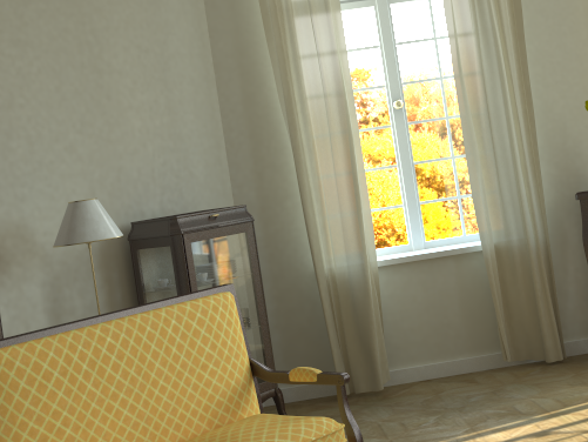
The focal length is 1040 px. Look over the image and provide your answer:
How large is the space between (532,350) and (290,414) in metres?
1.71

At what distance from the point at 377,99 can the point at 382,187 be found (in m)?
0.64

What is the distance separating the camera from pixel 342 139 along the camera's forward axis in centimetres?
691

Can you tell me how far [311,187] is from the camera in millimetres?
6999

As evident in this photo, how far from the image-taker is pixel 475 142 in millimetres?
6990

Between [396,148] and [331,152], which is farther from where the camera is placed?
[396,148]

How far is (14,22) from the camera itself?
5.99m

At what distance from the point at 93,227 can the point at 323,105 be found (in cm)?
203

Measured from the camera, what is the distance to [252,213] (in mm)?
7127

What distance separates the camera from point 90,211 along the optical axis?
18.4 ft

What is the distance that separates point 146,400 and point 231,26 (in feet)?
11.9

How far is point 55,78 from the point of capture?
617cm

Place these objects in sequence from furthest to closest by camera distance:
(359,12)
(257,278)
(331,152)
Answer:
(359,12)
(331,152)
(257,278)

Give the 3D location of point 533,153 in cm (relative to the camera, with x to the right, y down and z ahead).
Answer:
(163, -46, 703)

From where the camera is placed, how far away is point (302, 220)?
7141 millimetres

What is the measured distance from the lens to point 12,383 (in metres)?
3.67

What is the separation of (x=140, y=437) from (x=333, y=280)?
3.18 meters

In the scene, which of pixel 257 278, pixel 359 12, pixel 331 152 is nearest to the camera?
pixel 257 278

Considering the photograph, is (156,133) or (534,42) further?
(534,42)

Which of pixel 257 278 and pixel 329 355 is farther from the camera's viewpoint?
pixel 329 355

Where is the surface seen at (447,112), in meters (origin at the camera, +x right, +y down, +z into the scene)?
(1.11, -0.78, 7.45)

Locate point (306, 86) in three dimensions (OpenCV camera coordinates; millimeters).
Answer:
(87, -903, 6957)

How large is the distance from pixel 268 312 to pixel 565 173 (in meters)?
2.27
